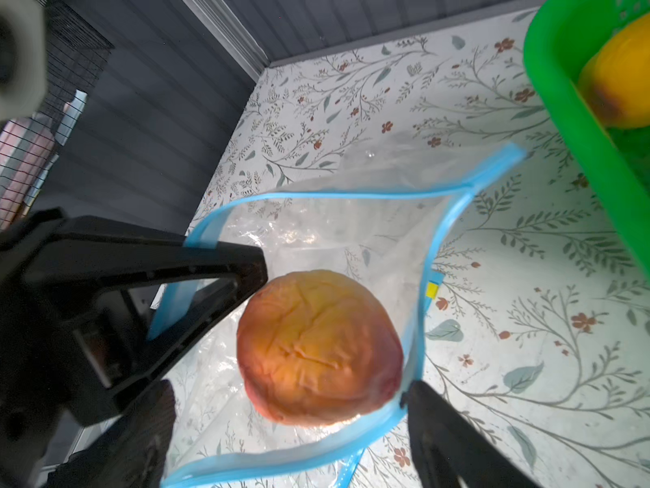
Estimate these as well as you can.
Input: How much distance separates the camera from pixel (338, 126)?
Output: About 44.5 cm
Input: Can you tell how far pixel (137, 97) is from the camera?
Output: About 50.9 cm
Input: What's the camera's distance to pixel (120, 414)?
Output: About 9.5 cm
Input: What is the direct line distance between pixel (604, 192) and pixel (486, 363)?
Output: About 14.9 cm
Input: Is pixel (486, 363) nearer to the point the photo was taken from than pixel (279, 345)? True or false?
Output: False
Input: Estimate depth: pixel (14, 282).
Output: About 6.7 cm
